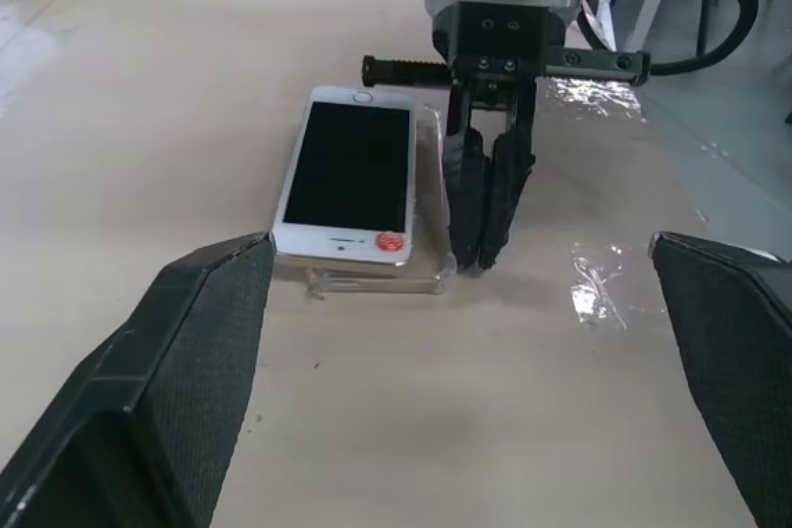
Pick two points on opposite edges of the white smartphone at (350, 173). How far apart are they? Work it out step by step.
Real size ~ 5.4 cm
Edges: (289, 169), (414, 179)
Size in pixels = sqrt((414 - 289)**2 + (179 - 169)**2) = 125 px
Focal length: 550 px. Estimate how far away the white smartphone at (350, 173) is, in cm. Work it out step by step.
Distance from the camera = focal length * real size / size in pixels = 550 * 5.4 / 125 = 23.8 cm
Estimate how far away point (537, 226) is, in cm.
24.3
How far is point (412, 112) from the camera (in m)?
0.272
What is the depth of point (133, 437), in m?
0.057
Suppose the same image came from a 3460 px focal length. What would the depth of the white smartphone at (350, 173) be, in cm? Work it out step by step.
Distance from the camera = focal length * real size / size in pixels = 3460 * 5.4 / 125 = 149.5 cm
